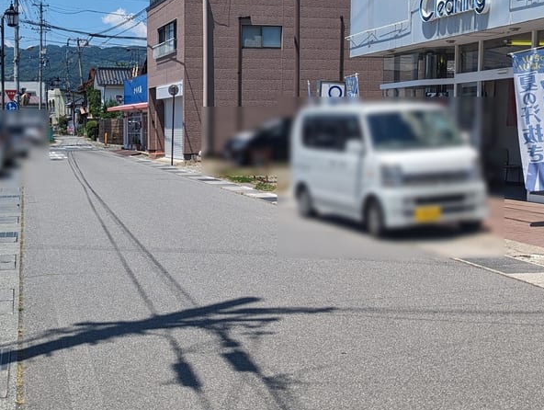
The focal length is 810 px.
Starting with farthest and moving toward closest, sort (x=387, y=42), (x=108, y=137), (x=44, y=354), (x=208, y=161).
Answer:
(x=108, y=137) → (x=44, y=354) → (x=387, y=42) → (x=208, y=161)

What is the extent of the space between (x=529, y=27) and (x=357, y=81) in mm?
9628

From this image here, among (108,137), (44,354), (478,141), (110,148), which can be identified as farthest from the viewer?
(108,137)

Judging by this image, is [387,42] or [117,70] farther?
[117,70]

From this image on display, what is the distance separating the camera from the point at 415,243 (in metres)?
1.54

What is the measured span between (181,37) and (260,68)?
788 centimetres

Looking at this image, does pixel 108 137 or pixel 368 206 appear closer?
pixel 368 206

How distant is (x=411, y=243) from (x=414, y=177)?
0.13 metres

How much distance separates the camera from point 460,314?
740 inches

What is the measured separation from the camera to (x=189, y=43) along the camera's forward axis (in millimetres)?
52466

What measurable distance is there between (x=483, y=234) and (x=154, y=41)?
60.4 m

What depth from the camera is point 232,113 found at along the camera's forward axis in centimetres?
180

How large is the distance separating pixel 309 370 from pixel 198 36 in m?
43.6

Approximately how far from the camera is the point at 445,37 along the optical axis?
6.67 metres

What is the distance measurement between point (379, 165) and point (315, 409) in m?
12.7

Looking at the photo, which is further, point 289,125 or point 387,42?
point 387,42

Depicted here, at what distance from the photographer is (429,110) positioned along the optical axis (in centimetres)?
157

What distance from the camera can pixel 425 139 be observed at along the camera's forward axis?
1.57 m

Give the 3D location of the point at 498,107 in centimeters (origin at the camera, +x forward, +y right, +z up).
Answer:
(251, 66, 29)

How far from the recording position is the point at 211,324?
18091mm

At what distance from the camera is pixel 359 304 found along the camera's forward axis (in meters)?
20.0

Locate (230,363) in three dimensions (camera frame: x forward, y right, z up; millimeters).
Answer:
(16132, -846, -3144)

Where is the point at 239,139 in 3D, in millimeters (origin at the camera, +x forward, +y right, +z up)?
(1713, -70, 139)
